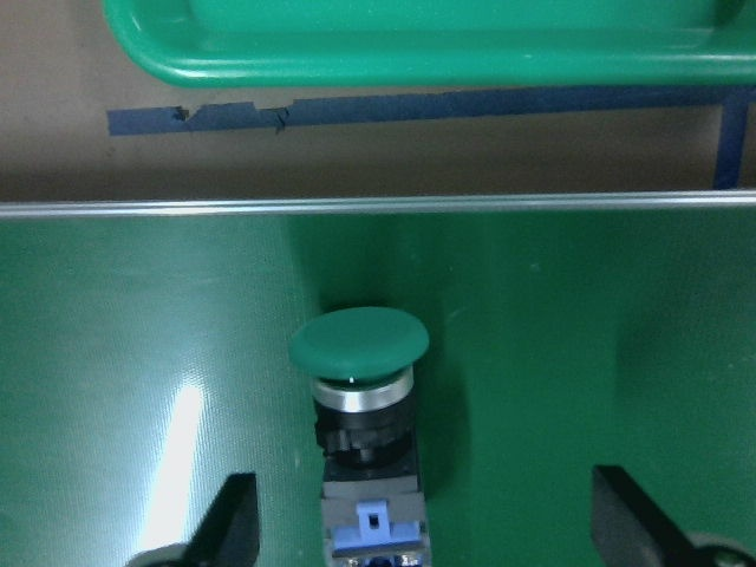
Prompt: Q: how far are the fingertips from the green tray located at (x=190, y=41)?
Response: About 17.0 centimetres straight-line.

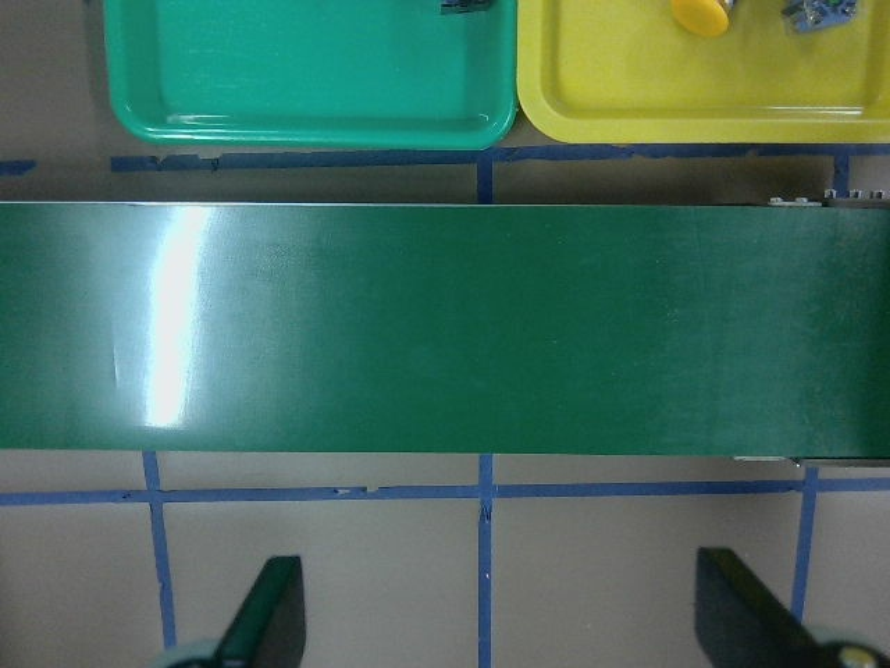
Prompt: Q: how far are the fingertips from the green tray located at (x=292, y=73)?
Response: About 36.0 centimetres straight-line.

